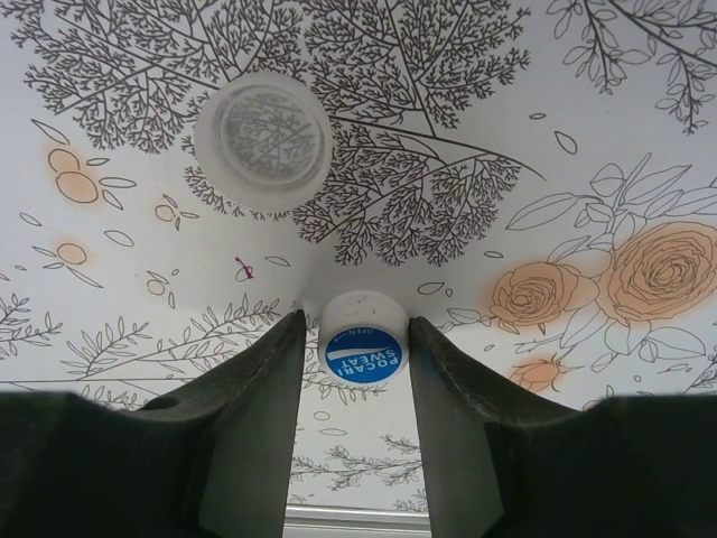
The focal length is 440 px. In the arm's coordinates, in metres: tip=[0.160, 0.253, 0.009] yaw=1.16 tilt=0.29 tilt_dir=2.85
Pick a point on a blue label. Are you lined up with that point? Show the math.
Blue label: at (362, 353)
Where the gripper would land: (355, 323)
Gap right in the picture ≈ 0.003 m
Gap up in the picture ≈ -0.001 m
Picture right, in the arm's axes = (cos(yaw), sin(yaw)) = (cos(1.16), sin(1.16)) = (0.399, 0.917)
Picture up, in the arm's axes = (-sin(yaw), cos(yaw)) = (-0.917, 0.399)
Move = gap right · picture right + gap up · picture up = 0.003 · (0.399, 0.917) + (-0.001) · (-0.917, 0.399) = (0.002, 0.002) m
New position = tip + move = (0.160, 0.253) + (0.002, 0.002) = (0.162, 0.255) m
Length of the move = √(0.002² + 0.002²) = 0.003 m
Lined up (within 0.02 m)? 0.003 < 0.02, so yes
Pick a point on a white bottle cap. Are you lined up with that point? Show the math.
White bottle cap: at (364, 324)
Where the gripper would land: (355, 323)
Gap right in the picture ≈ 0.004 m
Gap up in the picture ≈ 0.009 m
Picture right, in the arm's axes = (cos(yaw), sin(yaw)) = (cos(1.16), sin(1.16)) = (0.399, 0.917)
Picture up, in the arm's axes = (-sin(yaw), cos(yaw)) = (-0.917, 0.399)
Move = gap right · picture right + gap up · picture up = 0.004 · (0.399, 0.917) + 0.009 · (-0.917, 0.399) = (-0.007, 0.007) m
New position = tip + move = (0.160, 0.253) + (-0.007, 0.007) = (0.153, 0.260) m
Length of the move = √((-0.007)² + 0.007²) = 0.010 m
Lined up (within 0.02 m)? 0.010 < 0.02, so yes
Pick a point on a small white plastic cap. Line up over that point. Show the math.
Small white plastic cap: at (262, 131)
Where the gripper would land: (355, 323)
Gap right in the picture ≈ -0.024 m
Gap up in the picture ≈ 0.064 m
Picture right, in the arm's axes = (cos(yaw), sin(yaw)) = (cos(1.16), sin(1.16)) = (0.399, 0.917)
Picture up, in the arm's axes = (-sin(yaw), cos(yaw)) = (-0.917, 0.399)
Move = gap right · picture right + gap up · picture up = -0.024 · (0.399, 0.917) + 0.064 · (-0.917, 0.399) = (-0.068, 0.004) m
New position = tip + move = (0.160, 0.253) + (-0.068, 0.004) = (0.092, 0.257) m
Length of the move = √((-0.068)² + 0.004²) = 0.068 m
Lined up already (within 0.02 m)? 0.068 ≥ 0.02, so no
